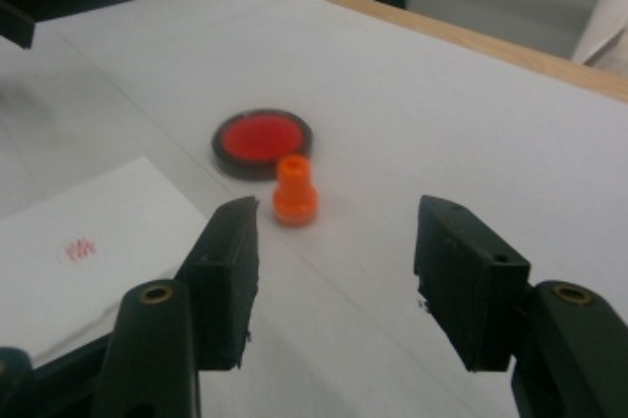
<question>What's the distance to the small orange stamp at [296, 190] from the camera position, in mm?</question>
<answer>209 mm</answer>
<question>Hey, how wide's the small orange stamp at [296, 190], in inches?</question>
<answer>0.9 in</answer>
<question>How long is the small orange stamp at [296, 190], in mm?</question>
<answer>40 mm</answer>
